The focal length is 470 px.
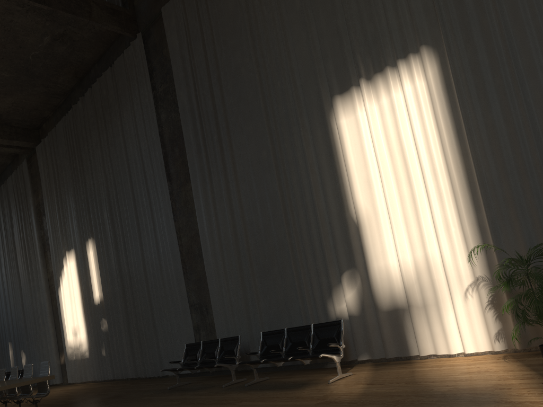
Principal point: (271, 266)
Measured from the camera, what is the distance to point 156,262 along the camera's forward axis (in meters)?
11.8

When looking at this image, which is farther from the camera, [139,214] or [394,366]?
[139,214]

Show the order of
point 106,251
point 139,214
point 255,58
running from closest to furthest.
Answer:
point 255,58 < point 139,214 < point 106,251

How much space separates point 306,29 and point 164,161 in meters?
5.06

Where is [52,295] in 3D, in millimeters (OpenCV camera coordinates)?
(-8096, 1070, 17207)

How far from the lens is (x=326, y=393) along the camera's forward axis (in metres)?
5.84

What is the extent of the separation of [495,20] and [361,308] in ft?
14.4

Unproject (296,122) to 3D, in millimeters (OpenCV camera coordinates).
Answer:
(454, -2603, 8399)

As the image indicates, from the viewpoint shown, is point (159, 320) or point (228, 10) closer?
point (228, 10)

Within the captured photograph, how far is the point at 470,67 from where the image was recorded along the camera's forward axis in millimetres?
6249

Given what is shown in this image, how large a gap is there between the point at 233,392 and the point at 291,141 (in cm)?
453

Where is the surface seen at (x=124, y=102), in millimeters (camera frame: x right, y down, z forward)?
(-3951, -4418, 12511)

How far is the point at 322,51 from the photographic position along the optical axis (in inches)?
308

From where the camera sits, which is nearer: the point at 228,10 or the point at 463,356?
the point at 463,356

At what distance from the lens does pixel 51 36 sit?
12319 millimetres

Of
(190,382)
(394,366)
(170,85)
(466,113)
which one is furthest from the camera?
(170,85)

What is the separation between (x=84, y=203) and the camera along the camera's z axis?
14.5 m

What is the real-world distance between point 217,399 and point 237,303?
304cm

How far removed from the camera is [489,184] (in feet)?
20.1

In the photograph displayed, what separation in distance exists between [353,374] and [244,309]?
3.28 metres

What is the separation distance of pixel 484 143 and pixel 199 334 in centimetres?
738

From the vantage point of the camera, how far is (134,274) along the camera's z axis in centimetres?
1259

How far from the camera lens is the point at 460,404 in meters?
4.16
